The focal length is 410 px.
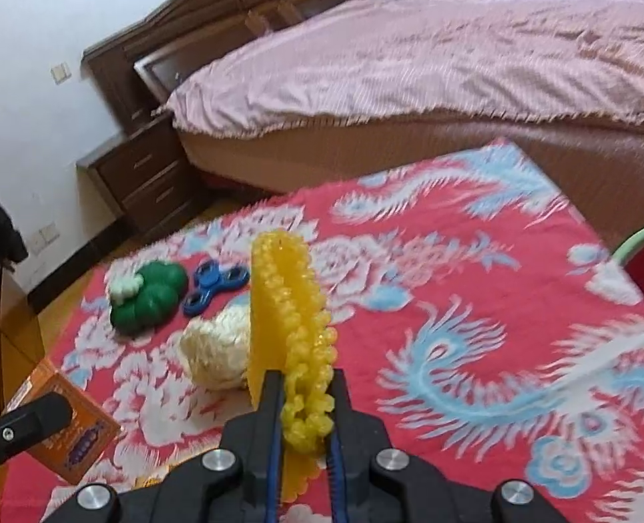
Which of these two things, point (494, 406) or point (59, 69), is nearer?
point (494, 406)

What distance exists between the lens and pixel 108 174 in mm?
1560

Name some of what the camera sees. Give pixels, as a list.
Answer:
- yellow bumpy plastic mesh sheet (289,309)

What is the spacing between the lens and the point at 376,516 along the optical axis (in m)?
0.07

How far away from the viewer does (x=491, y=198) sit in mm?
357

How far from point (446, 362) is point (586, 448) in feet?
0.34

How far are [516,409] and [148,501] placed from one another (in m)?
0.20

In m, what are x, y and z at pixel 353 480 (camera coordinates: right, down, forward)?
(0.007, 0.044, 0.074)

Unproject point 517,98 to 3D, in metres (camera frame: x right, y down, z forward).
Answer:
(0.384, -0.320, 0.691)

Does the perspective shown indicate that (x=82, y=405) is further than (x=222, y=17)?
No

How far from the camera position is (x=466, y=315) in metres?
0.27

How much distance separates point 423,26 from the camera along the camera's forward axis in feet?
4.86

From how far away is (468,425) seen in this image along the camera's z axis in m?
0.20

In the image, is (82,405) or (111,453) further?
(111,453)

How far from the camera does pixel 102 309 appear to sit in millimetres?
439

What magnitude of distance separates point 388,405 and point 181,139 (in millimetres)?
1731

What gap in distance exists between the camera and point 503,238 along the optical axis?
0.31 m

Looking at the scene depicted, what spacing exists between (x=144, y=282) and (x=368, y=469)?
36.5 centimetres
